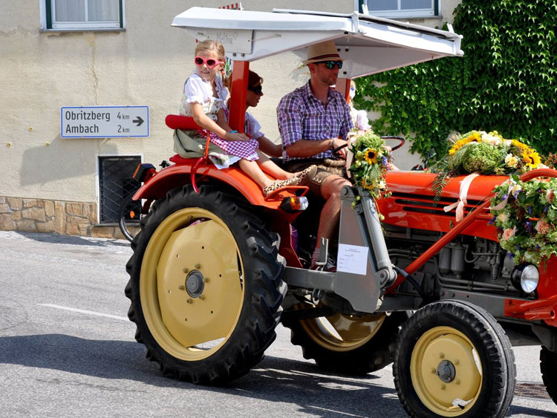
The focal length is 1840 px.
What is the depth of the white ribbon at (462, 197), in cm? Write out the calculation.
Edge pixels: (479, 174), (455, 213)
Actual size ≈ 26.9 cm
Apparent size = √((479 − 455)² + (213 − 174)²) = 46 px
Depth = focal length × actual size ÷ apparent size = 1840 × 26.9 ÷ 46 = 1076.0 cm
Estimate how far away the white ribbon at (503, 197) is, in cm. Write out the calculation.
Edge pixels: (511, 177), (497, 210)
Actual size ≈ 19.4 cm
Apparent size = √((511 − 497)² + (210 − 177)²) = 36 px
Depth = focal length × actual size ÷ apparent size = 1840 × 19.4 ÷ 36 = 991.6 cm
